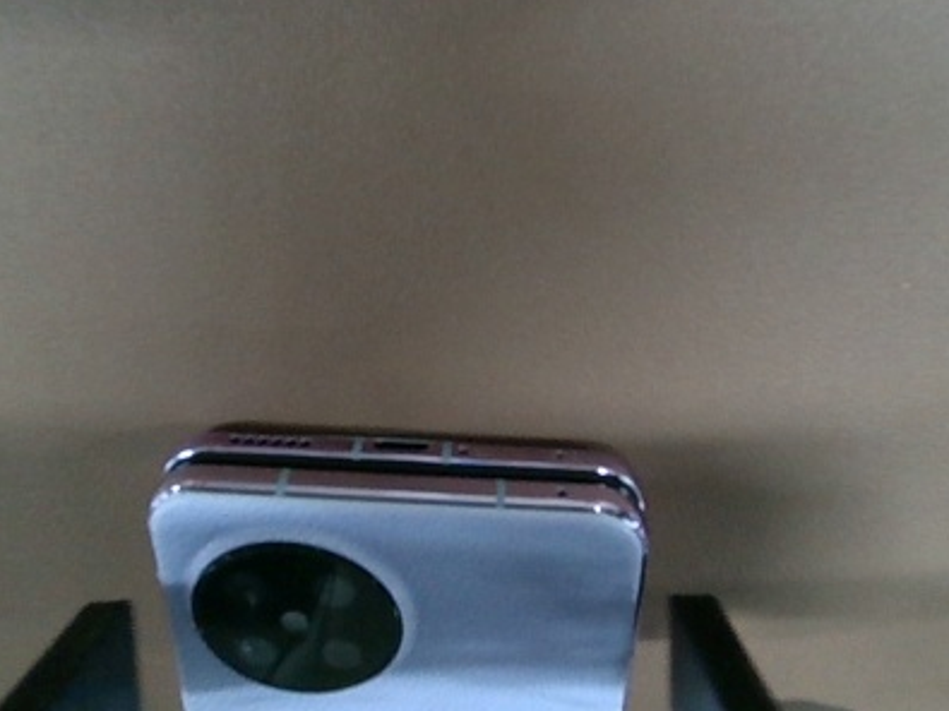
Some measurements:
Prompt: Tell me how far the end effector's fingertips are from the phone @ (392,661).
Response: 0.016 meters

